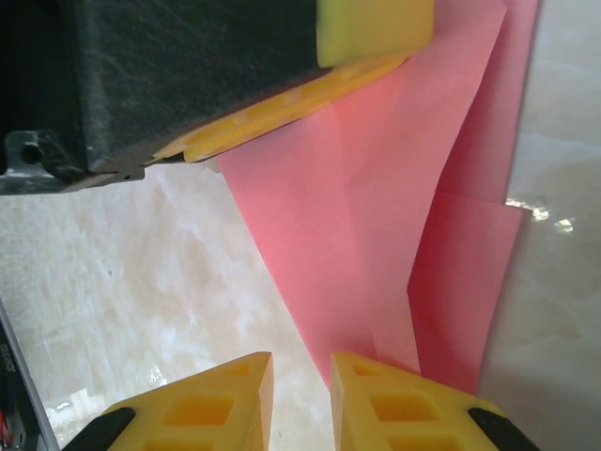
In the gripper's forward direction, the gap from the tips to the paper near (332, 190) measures 3.2 cm.
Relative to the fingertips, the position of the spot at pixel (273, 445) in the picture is lower.
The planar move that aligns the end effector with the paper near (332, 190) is 0.9 cm right and 3.6 cm up.
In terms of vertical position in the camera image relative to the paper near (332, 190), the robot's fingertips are further down.
